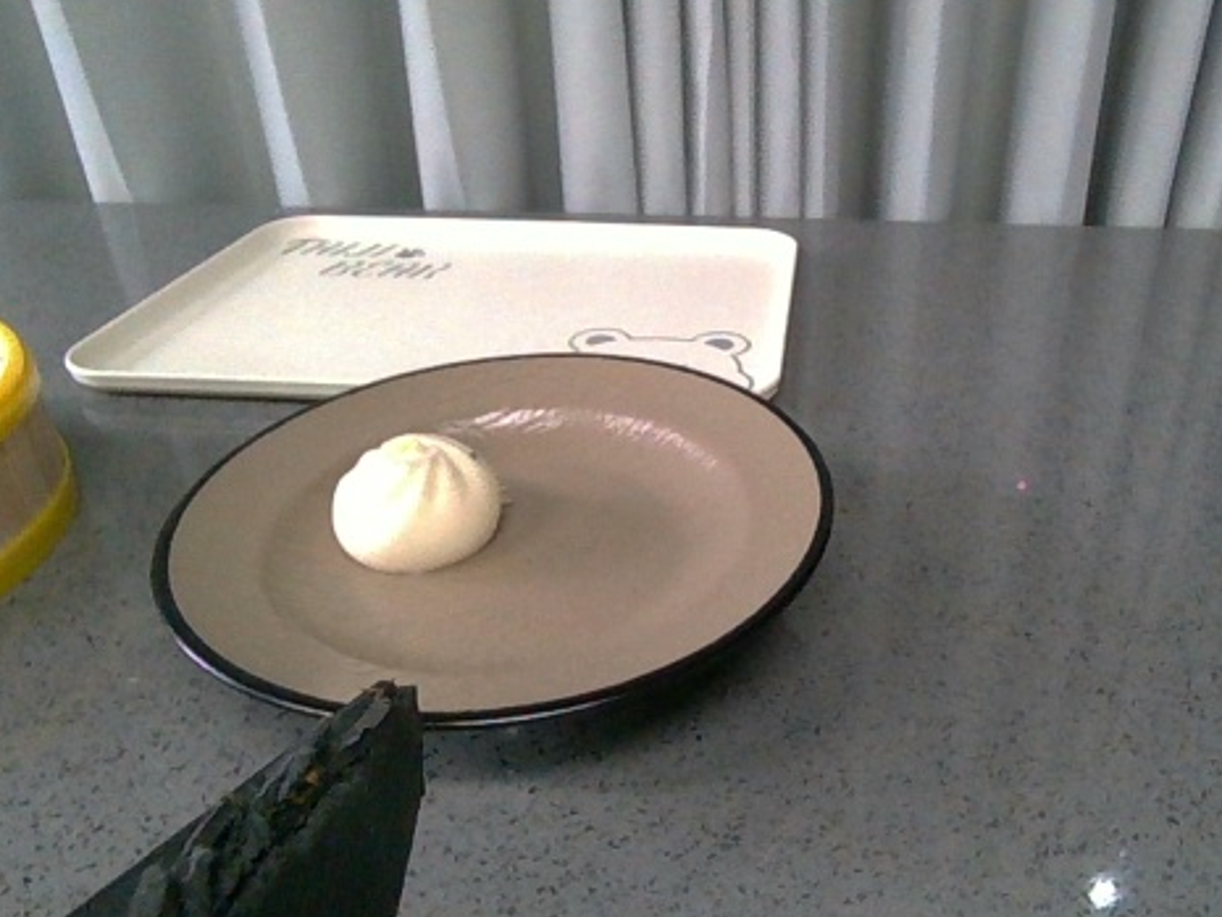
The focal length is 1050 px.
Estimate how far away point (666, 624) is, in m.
0.33
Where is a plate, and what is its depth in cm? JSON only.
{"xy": [666, 521], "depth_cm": 39.0}
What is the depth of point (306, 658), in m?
0.30
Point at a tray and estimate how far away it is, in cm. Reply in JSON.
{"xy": [321, 303], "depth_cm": 63.3}
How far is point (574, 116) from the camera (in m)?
0.76
